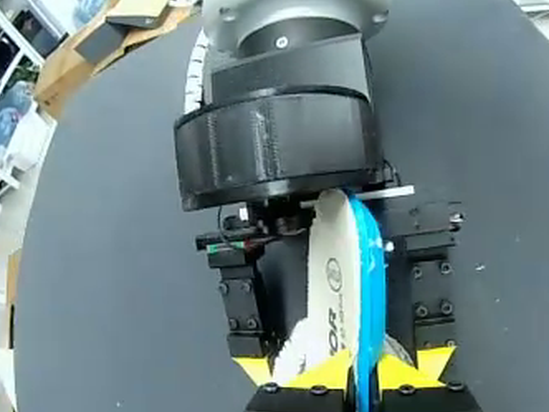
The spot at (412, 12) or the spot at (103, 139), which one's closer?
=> The spot at (412, 12).
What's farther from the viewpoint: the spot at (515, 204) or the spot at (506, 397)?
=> The spot at (515, 204).
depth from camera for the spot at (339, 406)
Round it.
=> Approx. 7 cm.
